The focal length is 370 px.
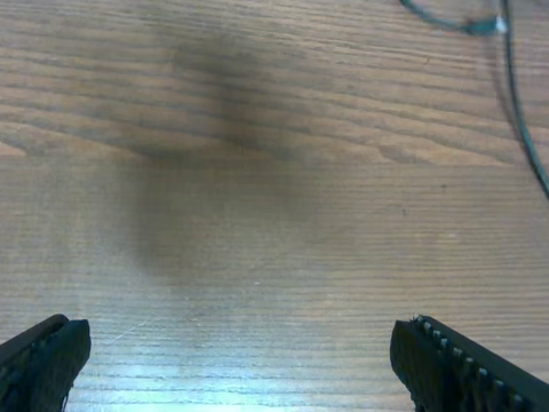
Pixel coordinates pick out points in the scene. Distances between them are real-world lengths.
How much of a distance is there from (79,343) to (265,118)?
0.20m

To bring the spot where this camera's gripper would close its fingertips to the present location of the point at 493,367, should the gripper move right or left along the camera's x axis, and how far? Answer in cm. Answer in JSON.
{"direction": "right", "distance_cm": 5.0}

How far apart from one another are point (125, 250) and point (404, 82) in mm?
237

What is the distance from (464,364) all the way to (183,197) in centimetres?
19.5

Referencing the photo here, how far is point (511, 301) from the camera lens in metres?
0.28

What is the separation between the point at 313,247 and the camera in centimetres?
25.4

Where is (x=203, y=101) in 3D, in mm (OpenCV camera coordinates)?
(-50, -73, 256)

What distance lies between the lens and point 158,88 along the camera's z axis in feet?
0.82

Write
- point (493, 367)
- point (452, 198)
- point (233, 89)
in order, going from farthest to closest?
point (452, 198) → point (233, 89) → point (493, 367)

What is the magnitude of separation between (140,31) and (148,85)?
42mm

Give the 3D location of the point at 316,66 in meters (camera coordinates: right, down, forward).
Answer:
(0.030, -0.103, 0.280)

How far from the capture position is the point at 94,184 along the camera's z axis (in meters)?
0.23

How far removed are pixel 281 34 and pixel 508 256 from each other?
23.3cm

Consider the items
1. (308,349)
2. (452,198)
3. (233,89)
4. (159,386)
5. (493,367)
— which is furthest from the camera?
(452,198)

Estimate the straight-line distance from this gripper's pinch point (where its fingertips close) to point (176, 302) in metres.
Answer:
0.15

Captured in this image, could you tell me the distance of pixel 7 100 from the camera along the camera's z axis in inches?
8.94

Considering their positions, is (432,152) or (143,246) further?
(432,152)

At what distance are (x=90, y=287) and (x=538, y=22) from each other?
40.8 cm

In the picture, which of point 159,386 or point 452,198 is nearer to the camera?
point 159,386

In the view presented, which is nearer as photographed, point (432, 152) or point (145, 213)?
point (145, 213)

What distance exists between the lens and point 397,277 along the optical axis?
263mm

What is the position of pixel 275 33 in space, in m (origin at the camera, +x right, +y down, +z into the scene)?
(0.000, -0.128, 0.277)

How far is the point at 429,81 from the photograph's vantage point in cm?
29.8

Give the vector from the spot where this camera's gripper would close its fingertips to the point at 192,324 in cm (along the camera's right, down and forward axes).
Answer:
(-4.2, 4.0, 13.3)

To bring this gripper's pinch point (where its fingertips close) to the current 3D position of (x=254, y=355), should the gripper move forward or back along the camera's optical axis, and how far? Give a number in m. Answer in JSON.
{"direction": "forward", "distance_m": 0.138}

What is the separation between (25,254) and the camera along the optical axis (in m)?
0.21

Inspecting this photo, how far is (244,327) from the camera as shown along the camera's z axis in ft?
0.77
